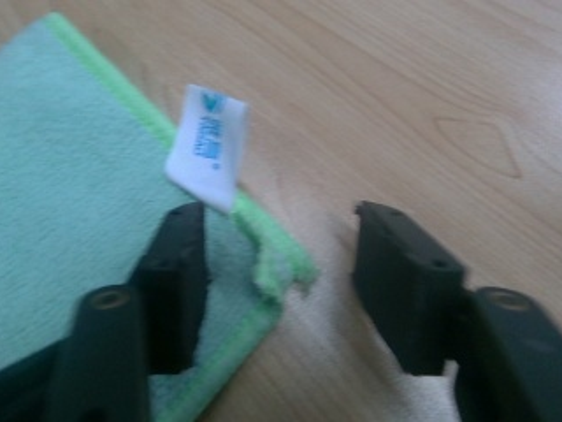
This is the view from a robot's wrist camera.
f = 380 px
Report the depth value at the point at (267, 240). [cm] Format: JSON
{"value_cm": 9.1}

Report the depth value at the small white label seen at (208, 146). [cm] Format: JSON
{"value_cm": 9.7}

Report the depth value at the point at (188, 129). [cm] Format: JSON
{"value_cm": 9.8}

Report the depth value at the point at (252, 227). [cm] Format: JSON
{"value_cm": 9.1}

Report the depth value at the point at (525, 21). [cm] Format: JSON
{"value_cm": 14.8}

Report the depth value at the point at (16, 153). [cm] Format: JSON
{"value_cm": 9.3}

